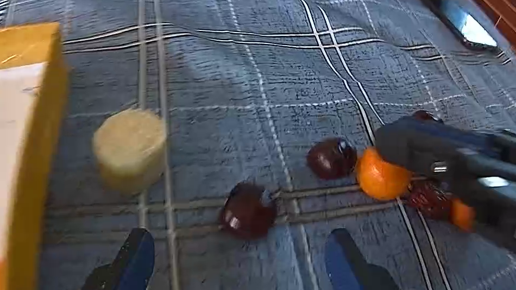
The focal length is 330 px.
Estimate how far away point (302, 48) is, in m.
0.27
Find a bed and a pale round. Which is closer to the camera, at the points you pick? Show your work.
Bed: pixel (241, 25), depth ≈ 27.7 cm
Pale round: pixel (130, 151), depth ≈ 15.3 cm
Compare the depths: 15.3 < 27.7
Closer: pale round
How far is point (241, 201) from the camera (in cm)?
15.5
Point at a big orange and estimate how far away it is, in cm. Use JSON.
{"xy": [382, 177], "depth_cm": 17.2}
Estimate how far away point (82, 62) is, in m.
0.23
